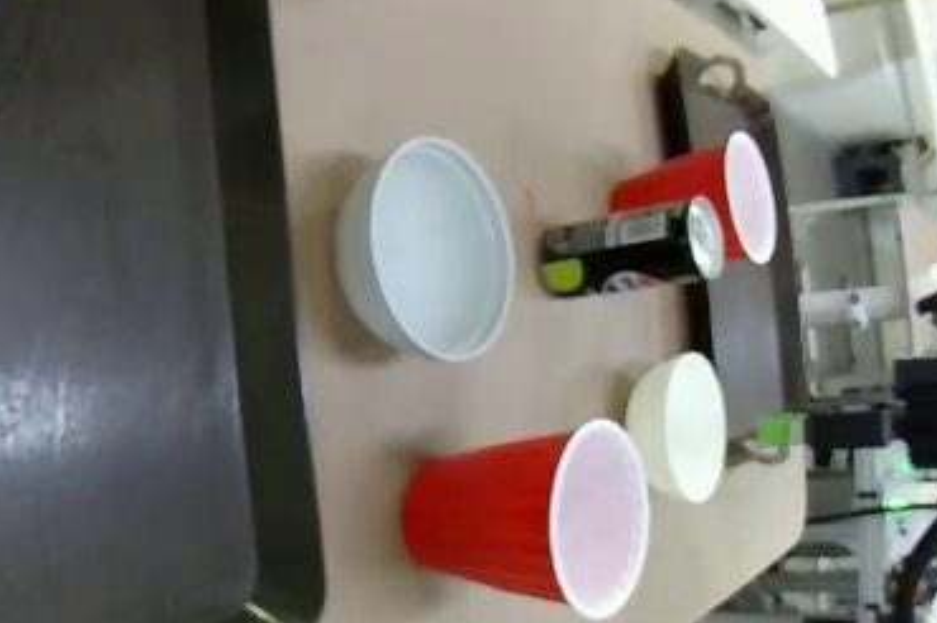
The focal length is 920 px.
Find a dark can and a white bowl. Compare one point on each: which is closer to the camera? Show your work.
Dark can: at (619, 254), depth ≈ 54.8 cm
White bowl: at (426, 254), depth ≈ 49.5 cm
Comparison: 49.5 < 54.8
Answer: white bowl
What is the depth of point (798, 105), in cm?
375.1
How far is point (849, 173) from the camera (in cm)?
390.2
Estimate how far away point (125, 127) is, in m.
0.38
